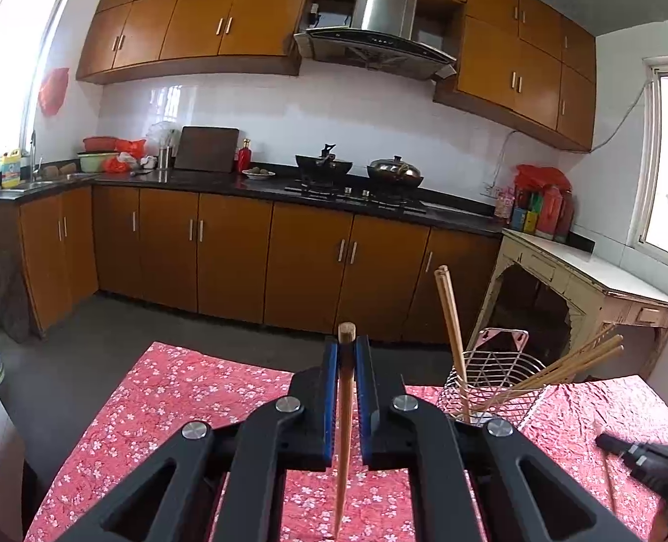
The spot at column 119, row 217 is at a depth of 134.2 centimetres.
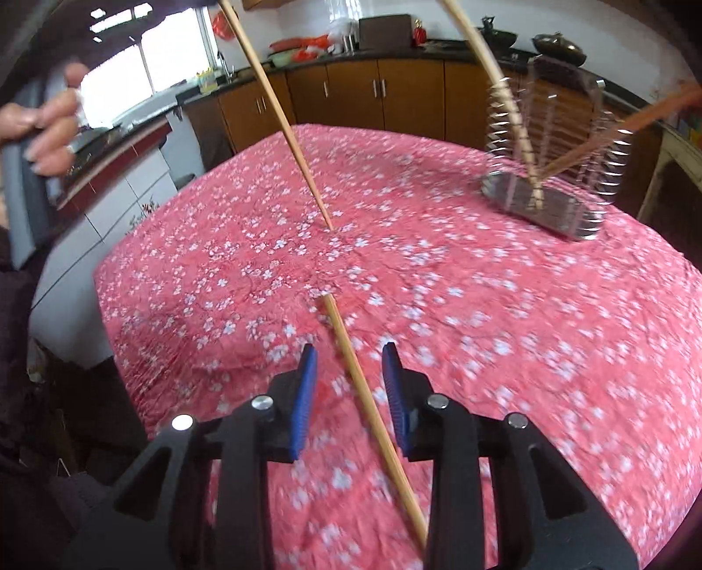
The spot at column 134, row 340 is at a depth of 20.8 centimetres.
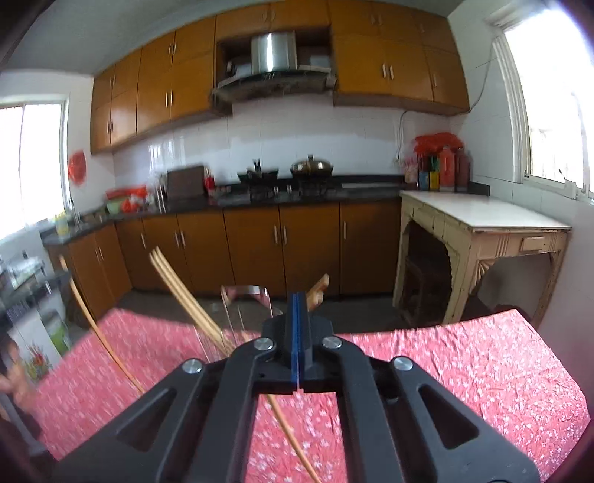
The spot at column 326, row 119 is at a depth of 168.2 centimetres.
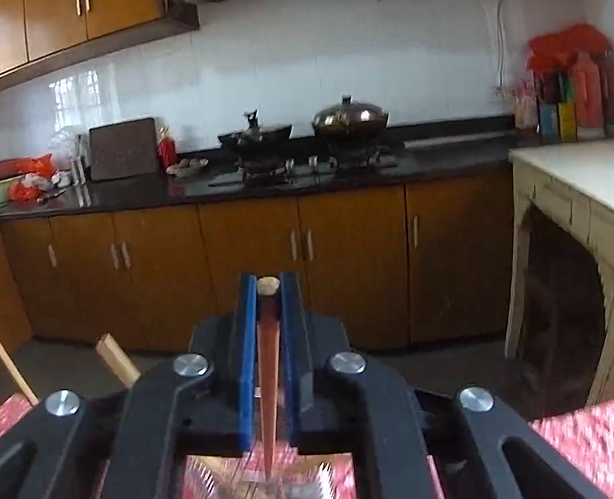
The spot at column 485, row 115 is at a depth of 176.2 centimetres.
